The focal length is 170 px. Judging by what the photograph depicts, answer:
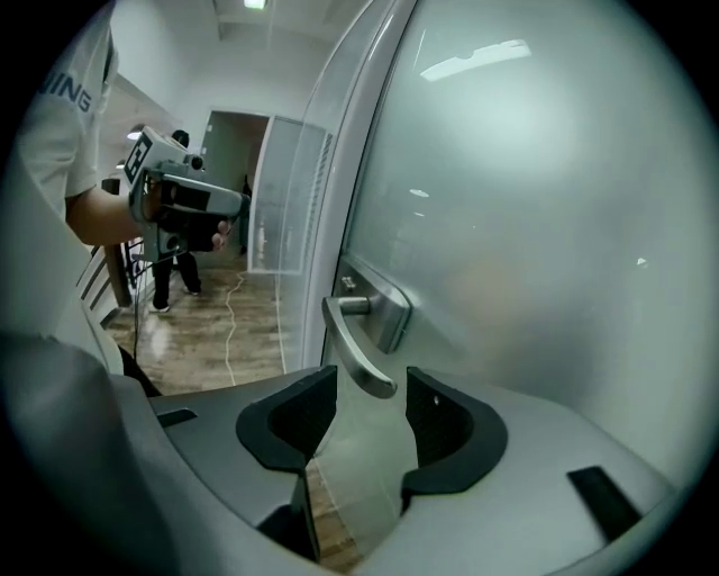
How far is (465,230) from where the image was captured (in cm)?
11.5

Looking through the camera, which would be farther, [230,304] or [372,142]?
[230,304]

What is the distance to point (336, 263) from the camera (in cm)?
28.7

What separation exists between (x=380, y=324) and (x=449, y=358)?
7.8 centimetres

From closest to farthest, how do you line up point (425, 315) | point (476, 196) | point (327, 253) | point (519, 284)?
1. point (519, 284)
2. point (476, 196)
3. point (425, 315)
4. point (327, 253)

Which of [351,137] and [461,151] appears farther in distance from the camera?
[351,137]

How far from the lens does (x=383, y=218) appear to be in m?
0.205

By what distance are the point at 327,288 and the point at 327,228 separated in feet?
0.344

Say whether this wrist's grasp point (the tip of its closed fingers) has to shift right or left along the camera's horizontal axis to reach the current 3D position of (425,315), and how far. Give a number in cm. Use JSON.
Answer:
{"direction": "right", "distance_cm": 6.4}

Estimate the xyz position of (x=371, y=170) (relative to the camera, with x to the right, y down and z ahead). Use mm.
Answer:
(14, -173, 228)

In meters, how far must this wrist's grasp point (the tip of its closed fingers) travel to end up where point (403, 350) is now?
0.079

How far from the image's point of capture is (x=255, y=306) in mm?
1689

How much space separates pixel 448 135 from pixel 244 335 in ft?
5.613

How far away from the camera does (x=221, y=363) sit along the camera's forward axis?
0.975 meters

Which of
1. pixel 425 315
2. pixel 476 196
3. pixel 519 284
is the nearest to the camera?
pixel 519 284

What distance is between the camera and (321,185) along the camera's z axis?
262 millimetres

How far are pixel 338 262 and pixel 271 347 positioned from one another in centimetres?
133.2

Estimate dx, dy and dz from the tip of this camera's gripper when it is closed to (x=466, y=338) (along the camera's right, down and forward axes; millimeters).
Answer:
(84, -14, 4)

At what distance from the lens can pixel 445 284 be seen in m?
0.130

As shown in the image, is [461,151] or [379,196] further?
[379,196]

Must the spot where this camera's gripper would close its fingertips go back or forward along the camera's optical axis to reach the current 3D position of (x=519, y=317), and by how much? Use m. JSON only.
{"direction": "back", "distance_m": 0.026}

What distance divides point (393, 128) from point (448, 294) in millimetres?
233

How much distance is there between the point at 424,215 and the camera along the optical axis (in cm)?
15.0

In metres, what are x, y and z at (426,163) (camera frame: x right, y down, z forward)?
(0.065, -0.123, 0.145)

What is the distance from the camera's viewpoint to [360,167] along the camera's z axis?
9.22 inches

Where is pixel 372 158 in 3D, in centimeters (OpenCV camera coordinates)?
(1.6, -19.5, 22.5)

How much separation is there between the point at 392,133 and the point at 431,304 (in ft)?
0.762
